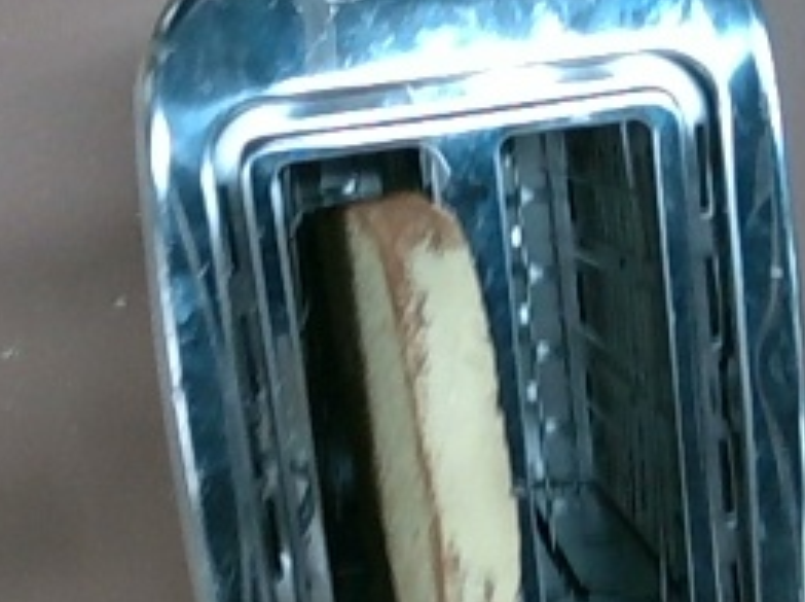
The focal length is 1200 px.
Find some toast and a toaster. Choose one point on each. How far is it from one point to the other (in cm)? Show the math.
Toast: pixel (430, 427), depth ≈ 25.3 cm
Toaster: pixel (464, 10), depth ≈ 27.2 cm
Gap in the image plane ≈ 9.3 cm
Depth gap = 27.2 - 25.3 = 1.9 cm
Straight-line distance = √(gap in the image plane² + depth gap²) = √(9.3² + 1.9²) = 9.5 cm
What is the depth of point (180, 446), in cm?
29.2
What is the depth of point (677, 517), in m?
0.313
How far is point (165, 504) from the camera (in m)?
0.477
